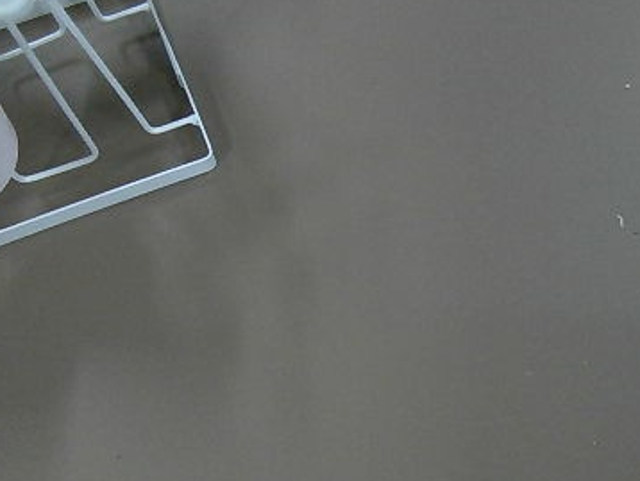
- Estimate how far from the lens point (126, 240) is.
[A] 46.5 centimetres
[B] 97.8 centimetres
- [A]
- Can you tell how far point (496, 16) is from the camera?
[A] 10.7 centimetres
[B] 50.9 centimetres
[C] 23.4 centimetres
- [B]
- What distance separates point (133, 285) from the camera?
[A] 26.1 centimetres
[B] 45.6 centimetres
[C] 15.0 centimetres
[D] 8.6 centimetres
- [B]
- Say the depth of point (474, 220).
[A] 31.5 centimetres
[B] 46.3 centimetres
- [B]
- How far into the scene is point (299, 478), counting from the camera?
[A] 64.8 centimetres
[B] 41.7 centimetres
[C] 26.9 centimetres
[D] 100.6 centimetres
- [B]
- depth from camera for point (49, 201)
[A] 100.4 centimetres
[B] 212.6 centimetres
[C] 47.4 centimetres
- [C]
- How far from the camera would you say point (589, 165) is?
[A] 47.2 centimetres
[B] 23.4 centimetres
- [A]
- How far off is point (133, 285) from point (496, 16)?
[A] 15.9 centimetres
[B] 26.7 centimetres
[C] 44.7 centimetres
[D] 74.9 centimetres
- [B]
